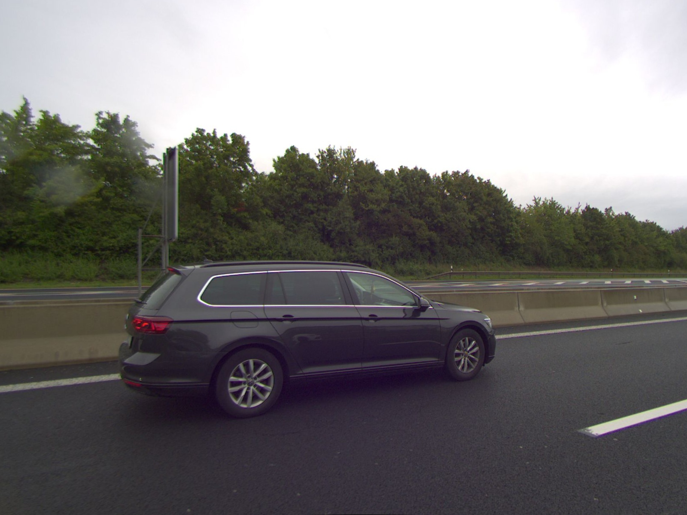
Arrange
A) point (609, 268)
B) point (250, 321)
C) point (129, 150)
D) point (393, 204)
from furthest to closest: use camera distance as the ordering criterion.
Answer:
point (609, 268), point (393, 204), point (129, 150), point (250, 321)

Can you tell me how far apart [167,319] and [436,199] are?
46.6 m

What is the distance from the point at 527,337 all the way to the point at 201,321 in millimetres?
6595

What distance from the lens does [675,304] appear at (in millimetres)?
13688

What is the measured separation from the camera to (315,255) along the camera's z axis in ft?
124

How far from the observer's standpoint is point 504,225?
57212mm

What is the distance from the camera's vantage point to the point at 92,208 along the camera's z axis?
3079cm

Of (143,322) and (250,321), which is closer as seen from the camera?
(143,322)

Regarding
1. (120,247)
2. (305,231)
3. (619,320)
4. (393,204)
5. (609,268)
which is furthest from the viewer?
(609,268)

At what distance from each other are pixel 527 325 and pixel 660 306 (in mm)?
7169

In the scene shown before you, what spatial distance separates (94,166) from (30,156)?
4.51 m

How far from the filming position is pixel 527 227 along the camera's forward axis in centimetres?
6200

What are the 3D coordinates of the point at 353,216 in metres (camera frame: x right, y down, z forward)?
(1.21, -4.56, 49.04)

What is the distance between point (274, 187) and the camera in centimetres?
4106

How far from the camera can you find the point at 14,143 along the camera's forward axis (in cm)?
3018

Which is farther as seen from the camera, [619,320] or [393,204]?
[393,204]

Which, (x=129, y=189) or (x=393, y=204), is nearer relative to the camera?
(x=129, y=189)

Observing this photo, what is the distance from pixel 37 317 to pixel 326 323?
14.2ft

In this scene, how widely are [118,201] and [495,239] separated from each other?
43073 millimetres

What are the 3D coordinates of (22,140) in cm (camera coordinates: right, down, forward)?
(-2129, -752, 2926)

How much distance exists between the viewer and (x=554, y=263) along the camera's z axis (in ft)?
201

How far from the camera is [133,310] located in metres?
3.72

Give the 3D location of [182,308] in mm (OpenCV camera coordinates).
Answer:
(-1462, 448, 3915)
